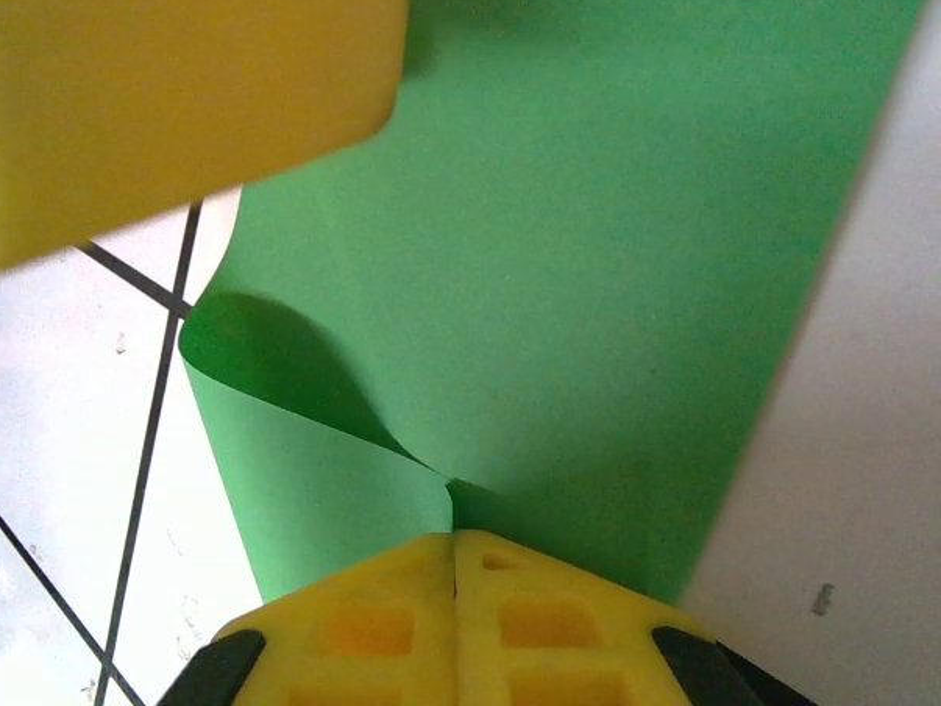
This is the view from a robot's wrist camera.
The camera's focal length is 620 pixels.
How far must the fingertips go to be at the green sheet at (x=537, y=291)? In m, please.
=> 0.043 m
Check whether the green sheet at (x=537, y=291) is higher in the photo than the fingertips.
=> yes
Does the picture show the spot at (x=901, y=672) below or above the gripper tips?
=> below
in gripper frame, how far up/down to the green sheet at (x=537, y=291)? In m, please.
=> 0.040 m up
